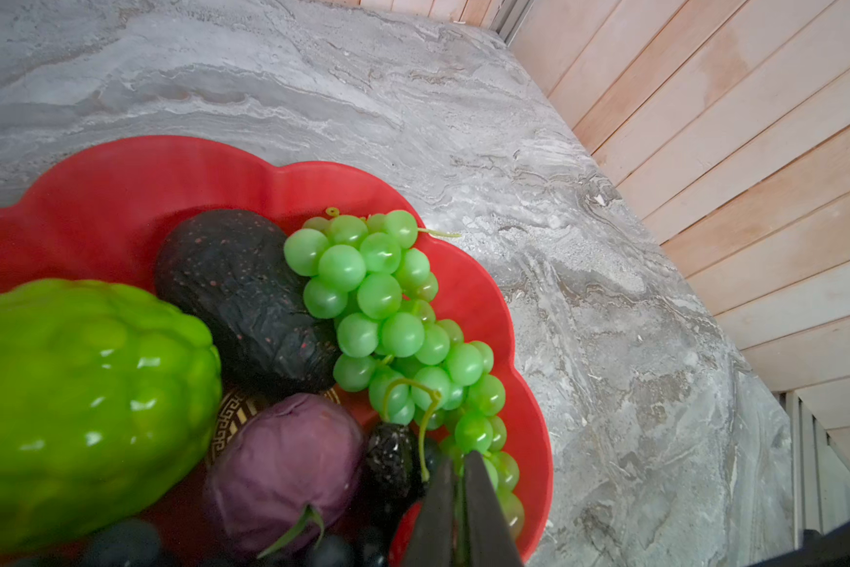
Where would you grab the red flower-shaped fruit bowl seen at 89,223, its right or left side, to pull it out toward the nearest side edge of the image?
Left
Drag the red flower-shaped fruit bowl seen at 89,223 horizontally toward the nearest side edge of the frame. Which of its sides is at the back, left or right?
Right
